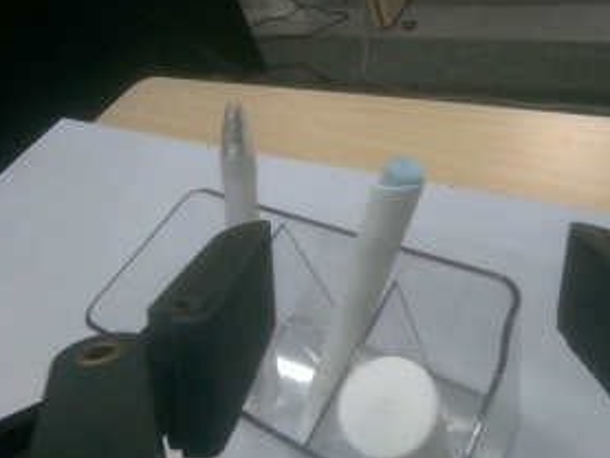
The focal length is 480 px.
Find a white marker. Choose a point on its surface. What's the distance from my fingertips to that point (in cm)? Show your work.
Where the fingertips would meet: at (411, 248), depth ≈ 11.2 cm
White marker: at (399, 188), depth ≈ 12.2 cm
Ahead = object depth - fingertip depth = 12.2 - 11.2 = 1.0 cm
Right of the fingertips ≈ -0.2 cm
Down from the fingertips ≈ -1.5 cm
Straight-line distance = √(ahead² + right² + down²) = √(1.0² + (-0.2)² + (-1.5)²) = 1.8 cm
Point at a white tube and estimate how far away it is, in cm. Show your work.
Location: (393, 423)
Edge pixels: (347, 436), (441, 414)
Apparent size = √((441 - 347)² + (436 - 414)²) = 97 px
Real size ≈ 2.5 cm
Distance = focal length × real size / apparent size = 480 × 2.5 / 97 = 12.4 cm
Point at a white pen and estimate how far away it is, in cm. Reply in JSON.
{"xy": [236, 159], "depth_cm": 14.5}
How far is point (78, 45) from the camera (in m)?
1.116
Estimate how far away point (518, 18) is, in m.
1.579
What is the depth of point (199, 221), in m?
0.184
